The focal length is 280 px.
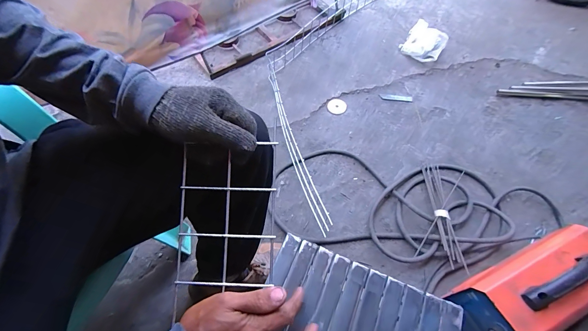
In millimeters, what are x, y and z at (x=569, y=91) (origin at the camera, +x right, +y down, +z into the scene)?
(1031, -278, 1060)

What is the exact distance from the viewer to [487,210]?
835mm

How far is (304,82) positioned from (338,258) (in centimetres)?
80.8

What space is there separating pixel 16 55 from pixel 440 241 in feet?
2.946

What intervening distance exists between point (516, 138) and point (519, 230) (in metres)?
0.341

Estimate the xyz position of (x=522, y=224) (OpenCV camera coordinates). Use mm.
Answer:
(670, 174, 831)

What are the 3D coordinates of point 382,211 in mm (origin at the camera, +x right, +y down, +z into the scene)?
(265, 138, 844)

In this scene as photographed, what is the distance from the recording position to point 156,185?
1.401ft

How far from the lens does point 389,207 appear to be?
84.9cm

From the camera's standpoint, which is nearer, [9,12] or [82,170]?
[9,12]

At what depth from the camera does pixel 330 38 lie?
123.7 centimetres

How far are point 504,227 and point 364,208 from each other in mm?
386

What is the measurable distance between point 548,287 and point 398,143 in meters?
0.543

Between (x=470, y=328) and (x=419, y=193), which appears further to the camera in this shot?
(x=419, y=193)

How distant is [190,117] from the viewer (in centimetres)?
29.7

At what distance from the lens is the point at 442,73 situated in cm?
114.5

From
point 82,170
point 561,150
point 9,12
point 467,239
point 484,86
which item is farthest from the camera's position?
point 484,86

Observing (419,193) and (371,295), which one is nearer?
(371,295)

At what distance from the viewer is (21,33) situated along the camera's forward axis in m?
0.284

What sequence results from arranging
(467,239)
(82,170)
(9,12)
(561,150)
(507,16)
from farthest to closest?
(507,16) → (561,150) → (467,239) → (82,170) → (9,12)

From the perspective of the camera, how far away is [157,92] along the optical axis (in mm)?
309

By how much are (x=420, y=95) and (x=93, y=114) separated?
1.072 metres

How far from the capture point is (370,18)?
4.263 feet
